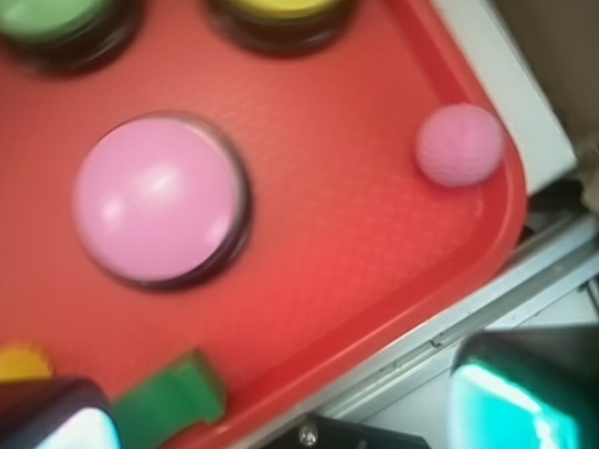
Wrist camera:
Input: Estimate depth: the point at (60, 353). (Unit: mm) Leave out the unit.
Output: 219
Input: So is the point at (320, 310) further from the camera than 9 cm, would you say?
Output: Yes
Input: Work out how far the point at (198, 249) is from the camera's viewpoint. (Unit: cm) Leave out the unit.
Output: 20.1
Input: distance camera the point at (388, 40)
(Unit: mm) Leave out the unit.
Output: 246
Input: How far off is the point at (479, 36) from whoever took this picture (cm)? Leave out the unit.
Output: 25.4
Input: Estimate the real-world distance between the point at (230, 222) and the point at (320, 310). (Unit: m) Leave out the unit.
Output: 0.069
